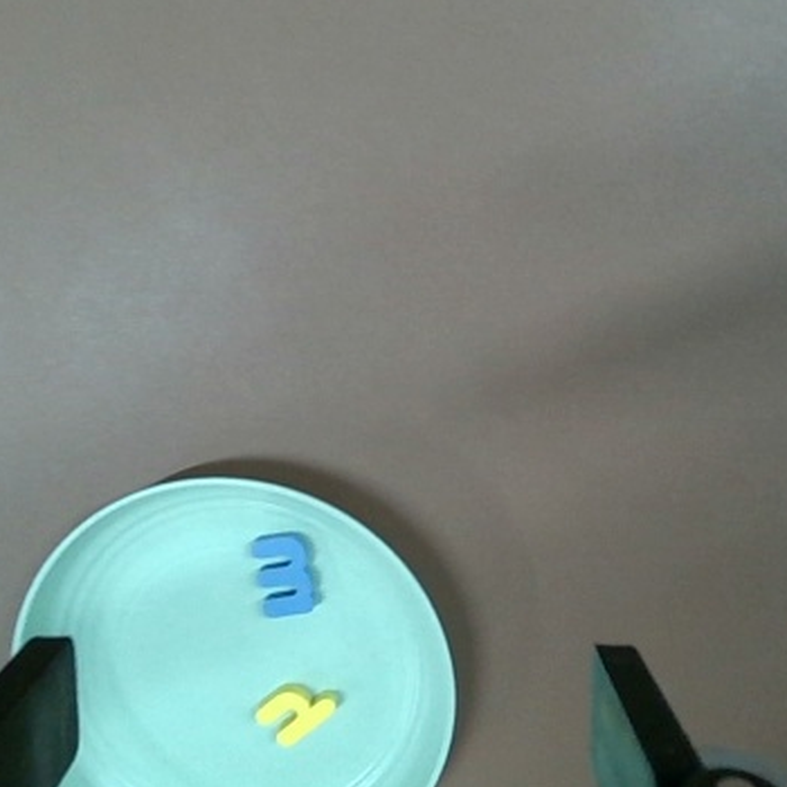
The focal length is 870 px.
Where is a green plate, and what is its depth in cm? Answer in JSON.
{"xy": [93, 596], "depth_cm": 40.4}
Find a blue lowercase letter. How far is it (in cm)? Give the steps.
Location: (291, 574)
Endpoints: (277, 533), (294, 614)
Span in pixels = √((294 - 277)² + (614 - 533)²) = 83 px
Actual span ≈ 3.8 cm
Distance from the camera = focal length · actual span / span in pixels = 870 · 3.8 / 83 = 39.8 cm
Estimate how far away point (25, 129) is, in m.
0.379
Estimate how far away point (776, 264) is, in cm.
37.0
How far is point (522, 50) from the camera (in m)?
0.363
